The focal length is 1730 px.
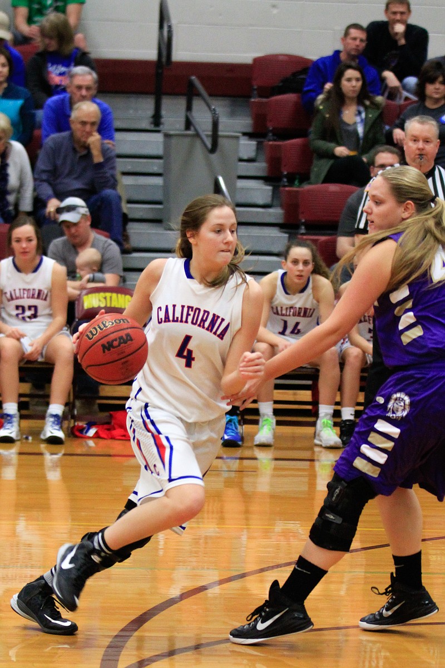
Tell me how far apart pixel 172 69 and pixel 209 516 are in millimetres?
11828

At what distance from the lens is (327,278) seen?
1283cm

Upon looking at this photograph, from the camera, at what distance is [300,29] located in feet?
65.9

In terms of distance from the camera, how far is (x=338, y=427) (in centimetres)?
1348

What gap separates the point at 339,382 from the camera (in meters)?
12.7

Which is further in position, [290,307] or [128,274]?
[128,274]

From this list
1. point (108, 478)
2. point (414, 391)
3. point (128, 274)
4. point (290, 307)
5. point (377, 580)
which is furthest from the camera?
point (128, 274)

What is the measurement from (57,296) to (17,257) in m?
0.40

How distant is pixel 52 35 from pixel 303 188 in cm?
301

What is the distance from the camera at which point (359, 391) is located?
45.1 ft

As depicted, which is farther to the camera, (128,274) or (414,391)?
(128,274)

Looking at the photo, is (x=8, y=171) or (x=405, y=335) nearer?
(x=405, y=335)

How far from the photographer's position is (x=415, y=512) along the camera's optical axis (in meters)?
6.03

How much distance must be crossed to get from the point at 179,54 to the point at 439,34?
309 centimetres

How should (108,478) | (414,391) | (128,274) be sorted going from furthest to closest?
(128,274) > (108,478) > (414,391)

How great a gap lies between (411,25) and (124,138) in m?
3.26

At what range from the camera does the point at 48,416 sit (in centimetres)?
1191

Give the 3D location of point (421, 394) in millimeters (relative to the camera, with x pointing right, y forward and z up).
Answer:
(642, 5582, -196)

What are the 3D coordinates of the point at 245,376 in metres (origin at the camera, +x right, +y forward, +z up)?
(0.07, 5.76, -0.14)

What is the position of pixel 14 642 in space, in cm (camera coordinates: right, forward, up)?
(-69, 573, -102)

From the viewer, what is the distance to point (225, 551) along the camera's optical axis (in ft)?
25.4

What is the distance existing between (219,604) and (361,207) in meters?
5.49

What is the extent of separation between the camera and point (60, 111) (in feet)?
51.8
